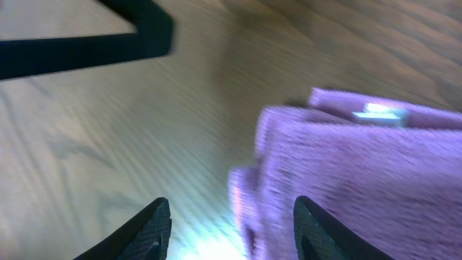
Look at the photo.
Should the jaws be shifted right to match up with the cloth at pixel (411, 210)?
Yep.
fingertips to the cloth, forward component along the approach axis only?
2.0 centimeters.
